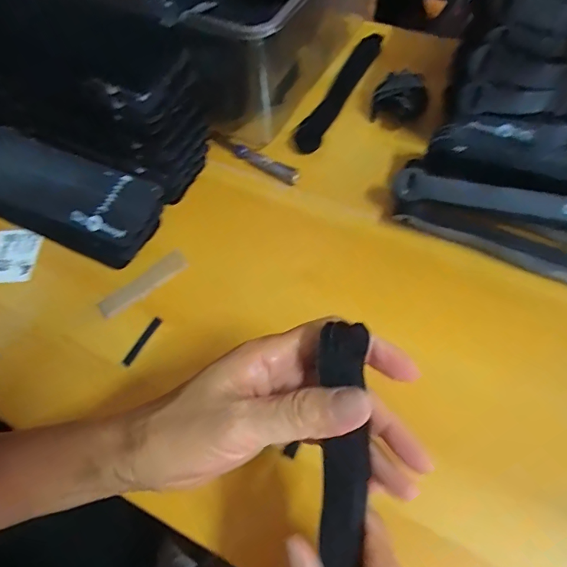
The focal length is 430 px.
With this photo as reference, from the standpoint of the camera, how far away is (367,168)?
43.6 centimetres

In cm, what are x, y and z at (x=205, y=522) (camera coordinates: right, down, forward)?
(-5.3, 16.3, 29.2)

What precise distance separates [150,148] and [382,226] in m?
0.226

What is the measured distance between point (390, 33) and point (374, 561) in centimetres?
55.9

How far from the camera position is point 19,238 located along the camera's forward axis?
0.414 meters

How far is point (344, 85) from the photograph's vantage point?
1.638 feet

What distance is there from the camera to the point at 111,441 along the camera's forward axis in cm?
20.3

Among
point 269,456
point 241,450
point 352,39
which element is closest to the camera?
point 241,450

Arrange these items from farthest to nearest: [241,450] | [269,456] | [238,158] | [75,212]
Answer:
1. [238,158]
2. [75,212]
3. [269,456]
4. [241,450]

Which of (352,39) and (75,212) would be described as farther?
(352,39)

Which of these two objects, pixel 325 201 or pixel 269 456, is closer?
pixel 269 456

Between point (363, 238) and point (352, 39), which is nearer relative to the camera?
point (363, 238)

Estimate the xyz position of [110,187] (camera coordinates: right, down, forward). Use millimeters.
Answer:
(-162, -89, 396)

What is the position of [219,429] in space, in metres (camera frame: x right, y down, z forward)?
(-0.028, 0.064, 0.188)

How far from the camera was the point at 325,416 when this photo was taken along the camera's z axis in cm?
18.3

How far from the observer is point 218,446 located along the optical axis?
188 millimetres

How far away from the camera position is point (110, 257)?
0.385 meters

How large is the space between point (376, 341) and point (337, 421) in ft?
0.155

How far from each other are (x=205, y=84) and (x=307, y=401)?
0.317m

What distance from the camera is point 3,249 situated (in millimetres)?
406

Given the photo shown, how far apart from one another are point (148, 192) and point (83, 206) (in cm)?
6.1

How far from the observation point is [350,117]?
47.7 centimetres
